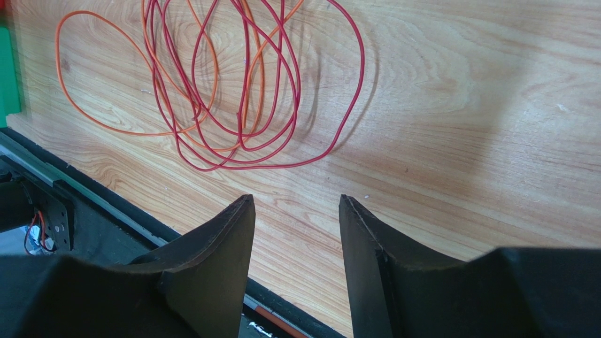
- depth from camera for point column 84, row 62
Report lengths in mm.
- Roughly 291 millimetres from the viewpoint.
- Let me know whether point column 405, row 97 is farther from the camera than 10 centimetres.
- Yes.
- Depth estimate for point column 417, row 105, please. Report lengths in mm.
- I'd say 150 millimetres.
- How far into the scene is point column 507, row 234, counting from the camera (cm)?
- Maybe 14.3 centimetres.
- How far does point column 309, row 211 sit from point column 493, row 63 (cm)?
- About 12.7 centimetres apart.
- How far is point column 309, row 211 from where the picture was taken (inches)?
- Its depth is about 7.8 inches.
